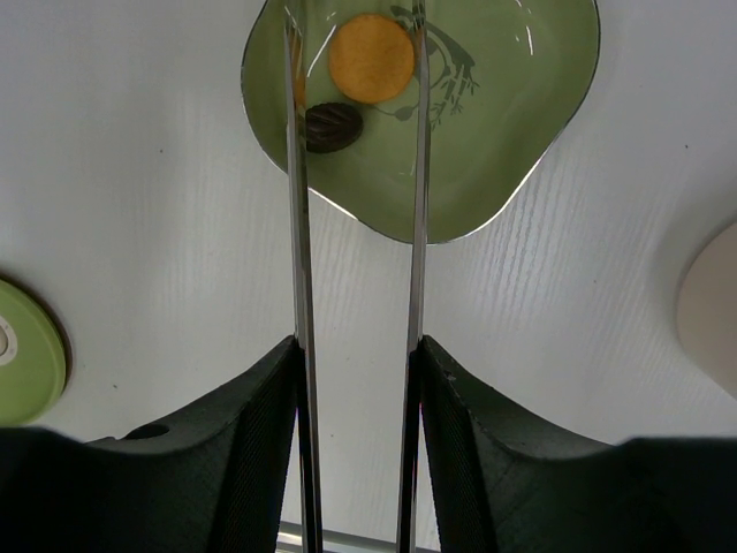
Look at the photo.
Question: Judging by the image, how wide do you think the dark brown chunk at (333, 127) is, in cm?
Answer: approx. 2.9 centimetres

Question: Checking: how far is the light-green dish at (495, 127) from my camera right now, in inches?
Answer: approx. 9.3 inches

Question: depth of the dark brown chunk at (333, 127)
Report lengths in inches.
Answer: approx. 9.0 inches

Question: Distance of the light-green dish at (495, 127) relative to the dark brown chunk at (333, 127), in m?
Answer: approx. 0.085 metres

